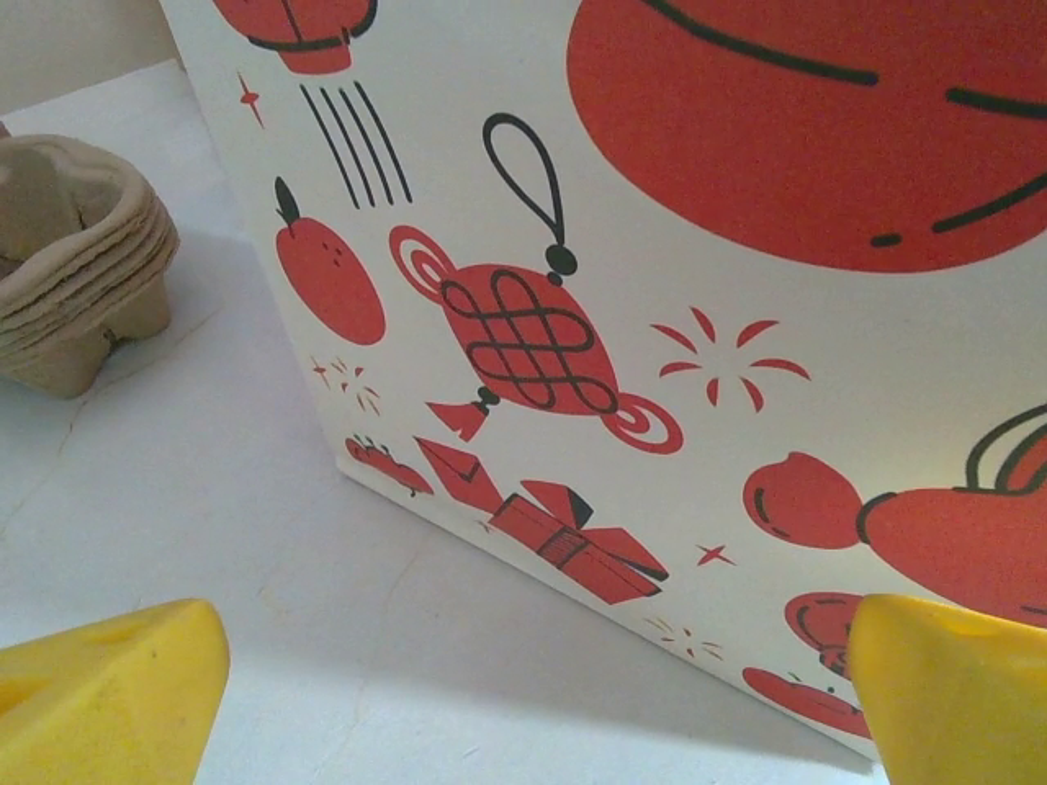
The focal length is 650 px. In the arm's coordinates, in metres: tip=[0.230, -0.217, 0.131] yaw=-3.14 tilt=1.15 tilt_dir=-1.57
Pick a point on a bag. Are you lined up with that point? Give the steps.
Bag: pixel (687, 295)
Going straight down, the gripper lands at: (541, 779)
Gap right in the picture ≈ 0.025 m
Gap up in the picture ≈ 0.043 m
Picture right, in the arm's axes = (cos(yaw), sin(yaw)) = (cos(-3.14), sin(-3.14)) = (-1.000, -0.002)
Picture up, in the arm's axes = (-sin(yaw), cos(yaw)) = (0.002, -1.000)
Move = gap right × picture right + gap up × picture up = 0.025 × (-1.000, -0.002) + 0.043 × (0.002, -1.000) = (-0.025, -0.043) m
Target = tip + move = (0.230, -0.217) + (-0.025, -0.043) = (0.205, -0.260) m
Distance to move = √((-0.025)² + (-0.043)²) = 0.050 m
Lined up (within 0.02 m)? 0.050 ≥ 0.02, so no
